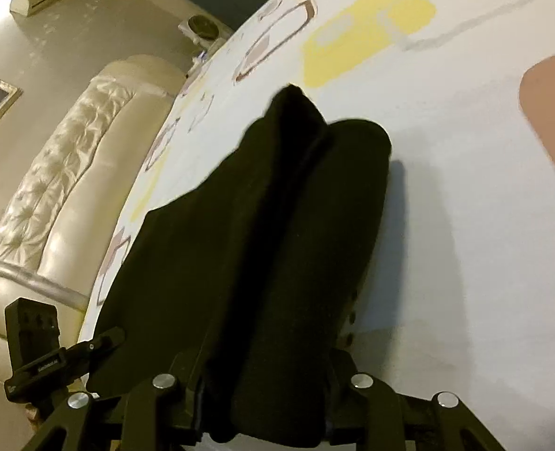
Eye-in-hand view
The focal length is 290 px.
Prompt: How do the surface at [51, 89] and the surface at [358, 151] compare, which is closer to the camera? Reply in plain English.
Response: Pretty sure it's the surface at [358, 151].

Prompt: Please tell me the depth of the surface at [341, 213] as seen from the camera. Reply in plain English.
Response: About 12.1 centimetres.

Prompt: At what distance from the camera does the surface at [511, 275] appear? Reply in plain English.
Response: Maybe 8.6 centimetres.

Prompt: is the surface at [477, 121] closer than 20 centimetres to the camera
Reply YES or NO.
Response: YES

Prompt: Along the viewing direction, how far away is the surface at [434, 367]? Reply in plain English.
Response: The camera is 9.5 centimetres from the surface at [434, 367].

